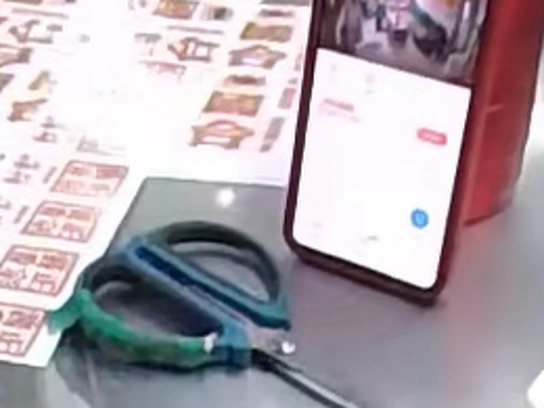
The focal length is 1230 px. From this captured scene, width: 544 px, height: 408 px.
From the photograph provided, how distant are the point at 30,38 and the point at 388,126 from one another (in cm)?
30.3

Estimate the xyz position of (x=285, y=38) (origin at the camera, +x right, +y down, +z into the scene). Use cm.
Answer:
(0.8, -9.9, 74.4)

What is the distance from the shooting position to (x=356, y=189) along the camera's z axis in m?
0.530

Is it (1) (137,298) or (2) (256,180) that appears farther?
(2) (256,180)

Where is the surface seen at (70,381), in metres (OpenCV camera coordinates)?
(-0.079, 0.070, 0.485)

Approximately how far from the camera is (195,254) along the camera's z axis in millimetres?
548

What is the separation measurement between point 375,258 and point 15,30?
315 millimetres

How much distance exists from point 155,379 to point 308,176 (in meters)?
0.114

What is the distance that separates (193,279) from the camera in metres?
0.526

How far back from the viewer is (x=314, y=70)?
1.706 feet

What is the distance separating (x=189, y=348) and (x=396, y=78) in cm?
13.9

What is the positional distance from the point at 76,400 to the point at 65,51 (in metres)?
0.306

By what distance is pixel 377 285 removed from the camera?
531 mm

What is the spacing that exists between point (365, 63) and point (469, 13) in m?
0.051

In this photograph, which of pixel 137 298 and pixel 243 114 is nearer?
pixel 137 298

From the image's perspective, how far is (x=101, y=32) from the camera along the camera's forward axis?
29.87 inches

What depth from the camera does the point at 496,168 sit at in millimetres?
566

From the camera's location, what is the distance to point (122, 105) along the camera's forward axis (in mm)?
670

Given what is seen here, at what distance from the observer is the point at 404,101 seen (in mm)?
505

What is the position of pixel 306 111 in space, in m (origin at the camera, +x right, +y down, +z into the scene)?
(0.015, -0.040, 0.537)
